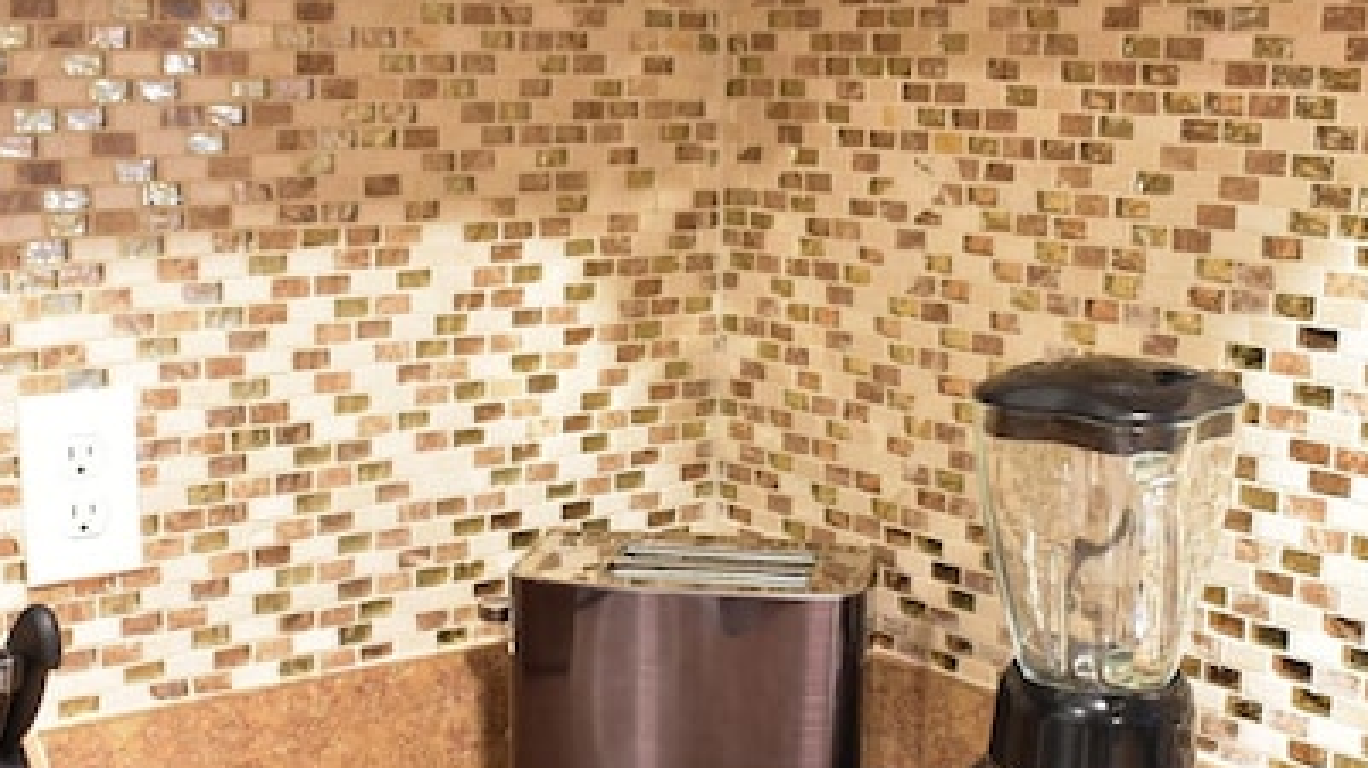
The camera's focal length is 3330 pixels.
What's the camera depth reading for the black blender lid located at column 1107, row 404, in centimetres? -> 185 cm.
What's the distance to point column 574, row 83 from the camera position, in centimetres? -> 221 cm.
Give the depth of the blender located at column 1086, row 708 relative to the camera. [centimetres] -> 186 cm.
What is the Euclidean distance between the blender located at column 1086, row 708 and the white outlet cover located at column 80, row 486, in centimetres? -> 63 cm.
